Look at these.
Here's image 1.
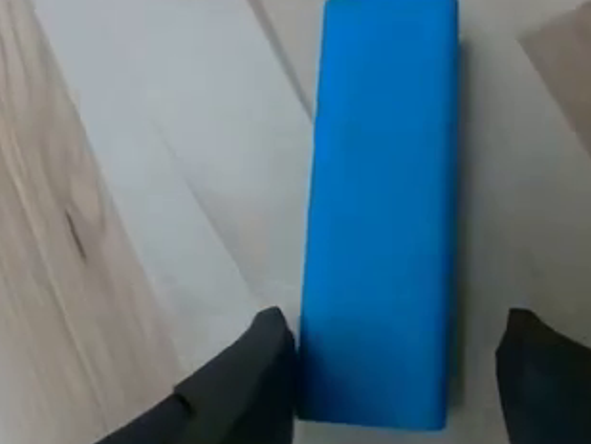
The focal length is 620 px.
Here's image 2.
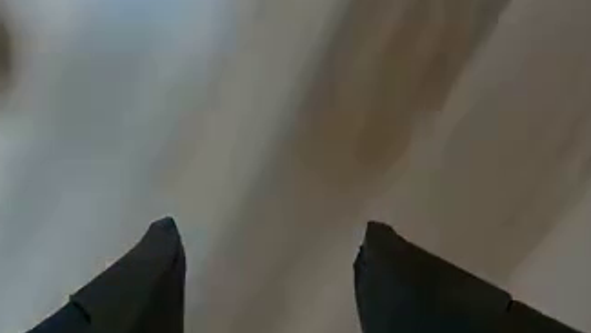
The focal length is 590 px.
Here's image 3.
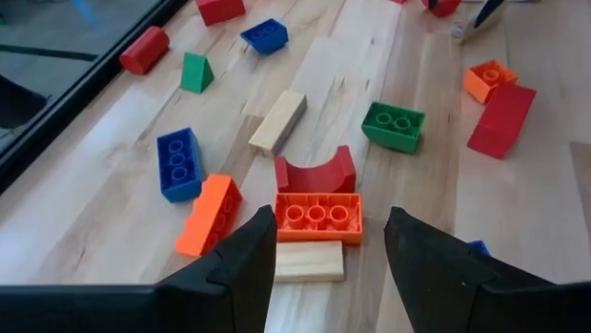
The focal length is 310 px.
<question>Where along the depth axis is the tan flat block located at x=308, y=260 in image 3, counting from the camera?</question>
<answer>approx. 8.2 inches</answer>
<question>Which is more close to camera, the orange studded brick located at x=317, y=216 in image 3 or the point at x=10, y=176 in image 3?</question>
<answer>the orange studded brick located at x=317, y=216 in image 3</answer>
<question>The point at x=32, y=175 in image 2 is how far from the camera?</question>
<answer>approx. 5.5 inches</answer>
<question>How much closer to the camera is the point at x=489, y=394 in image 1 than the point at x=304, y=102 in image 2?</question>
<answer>1.4 inches</answer>
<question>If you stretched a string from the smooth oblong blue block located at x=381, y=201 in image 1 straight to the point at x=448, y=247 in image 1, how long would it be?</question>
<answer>approx. 0.5 inches</answer>
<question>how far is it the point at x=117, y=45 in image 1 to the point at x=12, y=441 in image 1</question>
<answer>approx. 3.3 inches</answer>
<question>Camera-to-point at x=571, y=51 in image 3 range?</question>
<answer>approx. 12.6 inches</answer>
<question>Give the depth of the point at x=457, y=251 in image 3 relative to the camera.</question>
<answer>approx. 2.8 inches</answer>
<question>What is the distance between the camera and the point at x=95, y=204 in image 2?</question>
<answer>approx. 5.7 inches</answer>
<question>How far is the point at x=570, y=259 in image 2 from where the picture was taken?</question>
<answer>approx. 6.4 inches</answer>
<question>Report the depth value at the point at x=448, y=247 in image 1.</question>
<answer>approx. 3.9 inches</answer>
